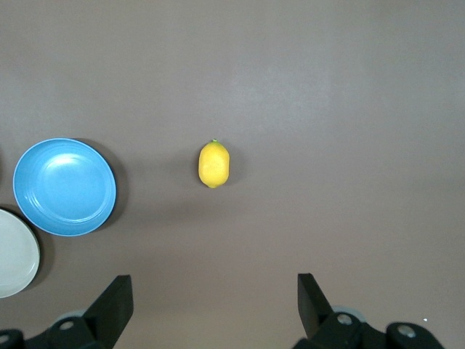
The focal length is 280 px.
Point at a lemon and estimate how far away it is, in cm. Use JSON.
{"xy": [213, 159], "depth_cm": 50.2}
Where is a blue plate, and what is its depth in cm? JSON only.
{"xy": [63, 181], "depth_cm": 56.0}
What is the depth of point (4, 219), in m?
0.563
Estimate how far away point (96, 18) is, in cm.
52.2
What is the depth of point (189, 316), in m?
0.628
